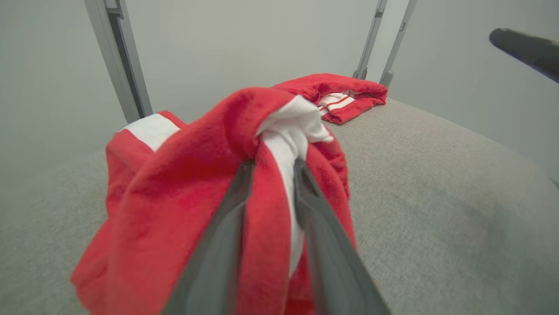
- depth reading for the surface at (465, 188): 0.252 m.
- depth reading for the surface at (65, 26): 0.349 m.
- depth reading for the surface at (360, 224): 0.191 m.
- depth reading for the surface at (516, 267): 0.182 m.
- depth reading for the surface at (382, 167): 0.260 m.
